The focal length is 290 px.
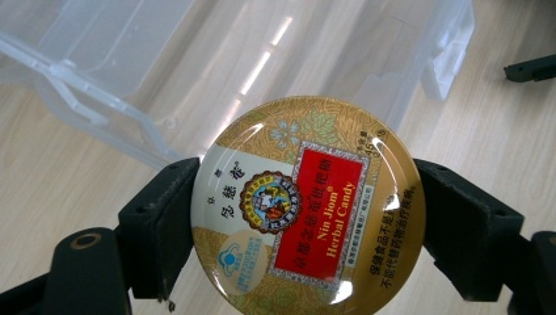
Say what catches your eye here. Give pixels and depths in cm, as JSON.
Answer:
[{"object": "round tin", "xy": [307, 206], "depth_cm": 8.1}]

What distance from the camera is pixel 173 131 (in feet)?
0.819

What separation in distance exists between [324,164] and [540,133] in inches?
10.87

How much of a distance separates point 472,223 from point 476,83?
0.245 meters

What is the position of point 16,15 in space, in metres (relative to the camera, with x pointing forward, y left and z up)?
(0.271, 0.250, 0.136)

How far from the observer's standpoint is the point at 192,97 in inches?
10.07

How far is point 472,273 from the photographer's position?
2.78 inches

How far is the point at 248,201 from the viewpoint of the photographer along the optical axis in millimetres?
81

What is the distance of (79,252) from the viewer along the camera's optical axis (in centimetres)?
6.0

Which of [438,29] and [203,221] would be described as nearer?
[203,221]

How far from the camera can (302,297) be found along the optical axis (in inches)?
3.14

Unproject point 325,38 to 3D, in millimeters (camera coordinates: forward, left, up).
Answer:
(266, -45, 112)

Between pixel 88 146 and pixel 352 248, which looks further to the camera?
pixel 88 146

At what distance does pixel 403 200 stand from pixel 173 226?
0.209 ft

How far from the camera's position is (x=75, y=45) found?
0.266 meters

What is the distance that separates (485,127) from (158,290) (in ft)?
0.939

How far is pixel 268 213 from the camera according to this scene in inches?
3.18

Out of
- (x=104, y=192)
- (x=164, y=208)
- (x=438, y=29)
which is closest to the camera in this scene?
(x=164, y=208)
